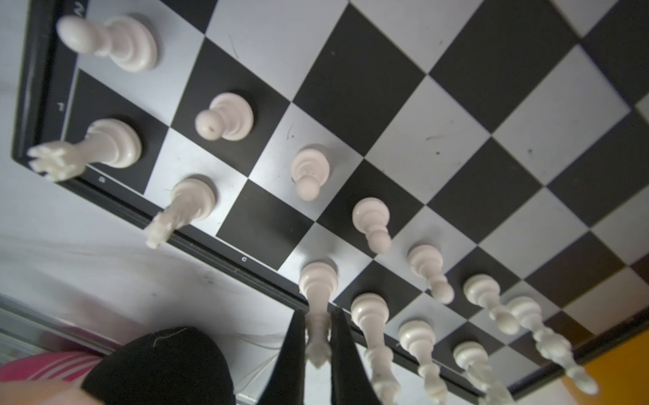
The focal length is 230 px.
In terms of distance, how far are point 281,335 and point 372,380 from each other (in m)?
0.094

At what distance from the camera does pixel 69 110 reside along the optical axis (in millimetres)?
85

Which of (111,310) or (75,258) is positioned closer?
(75,258)

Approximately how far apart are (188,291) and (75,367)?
91 mm

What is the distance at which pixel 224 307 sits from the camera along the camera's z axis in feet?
0.524

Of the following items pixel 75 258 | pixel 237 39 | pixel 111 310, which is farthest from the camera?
pixel 111 310

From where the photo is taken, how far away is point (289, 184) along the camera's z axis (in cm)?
9.9

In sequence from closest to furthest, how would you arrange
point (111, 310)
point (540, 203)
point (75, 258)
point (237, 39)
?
point (237, 39) < point (540, 203) < point (75, 258) < point (111, 310)

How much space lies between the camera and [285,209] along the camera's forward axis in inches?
4.09

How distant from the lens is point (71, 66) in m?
0.078

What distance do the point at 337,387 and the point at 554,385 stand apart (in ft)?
0.797

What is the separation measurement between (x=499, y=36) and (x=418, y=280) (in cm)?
10.3

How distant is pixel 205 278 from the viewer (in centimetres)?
14.8

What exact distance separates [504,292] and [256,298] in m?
0.147

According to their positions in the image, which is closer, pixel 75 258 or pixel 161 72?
pixel 161 72

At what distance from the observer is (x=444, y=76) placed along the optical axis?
82mm

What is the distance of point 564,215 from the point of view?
108 mm

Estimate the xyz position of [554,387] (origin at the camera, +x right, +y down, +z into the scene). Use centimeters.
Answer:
(18.9, 14.2, 20.2)

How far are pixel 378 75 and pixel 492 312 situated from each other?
0.112m

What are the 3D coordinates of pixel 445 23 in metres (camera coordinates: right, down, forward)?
(0.040, -0.057, 0.075)

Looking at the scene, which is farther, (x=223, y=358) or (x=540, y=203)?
(x=223, y=358)

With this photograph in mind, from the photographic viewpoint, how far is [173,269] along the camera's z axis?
0.145 m

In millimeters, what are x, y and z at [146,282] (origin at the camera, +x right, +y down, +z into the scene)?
(-119, 50, 149)
